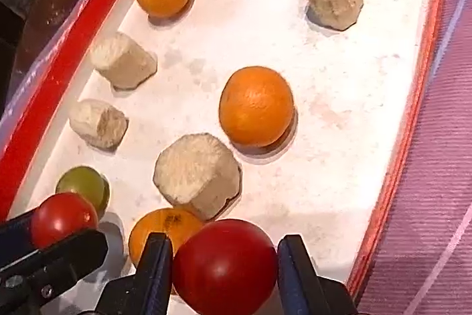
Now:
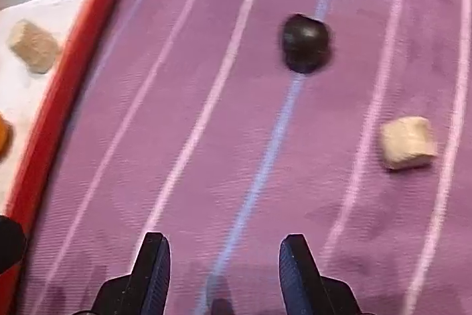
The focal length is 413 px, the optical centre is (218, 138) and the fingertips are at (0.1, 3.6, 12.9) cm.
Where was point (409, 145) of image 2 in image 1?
out of view
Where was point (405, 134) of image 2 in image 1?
out of view
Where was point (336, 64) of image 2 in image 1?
out of view
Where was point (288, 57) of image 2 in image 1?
out of view
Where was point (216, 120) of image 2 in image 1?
out of view
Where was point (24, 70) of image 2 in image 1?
[299, 17]
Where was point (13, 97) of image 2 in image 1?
[283, 55]
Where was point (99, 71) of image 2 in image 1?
[441, 54]
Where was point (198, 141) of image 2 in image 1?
out of view
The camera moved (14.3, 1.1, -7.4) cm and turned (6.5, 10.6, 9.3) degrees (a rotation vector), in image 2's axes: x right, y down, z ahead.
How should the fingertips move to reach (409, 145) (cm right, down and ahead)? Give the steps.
Same point in image 1: out of view, so can't triangulate
Depth by eye: about 15.7 cm
Right of the camera: about 7.8 cm
Down from the camera: about 0.3 cm
From the fingertips = (right, down, depth) - fingertips = (7.8, 0.3, 15.7) - (0.1, 3.6, 12.9) = (7.7, -3.3, 2.8) cm
Between the fingers? no
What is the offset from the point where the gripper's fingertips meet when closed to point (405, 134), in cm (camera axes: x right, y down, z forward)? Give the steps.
Same point in image 1: out of view, so can't triangulate
Depth by eye: about 15.9 cm
Right of the camera: about 7.7 cm
Down from the camera: about -0.2 cm
From the fingertips = (right, down, depth) - fingertips = (7.7, -0.2, 15.9) - (0.1, 3.6, 12.9) = (7.6, -3.8, 3.0) cm
Between the fingers? no
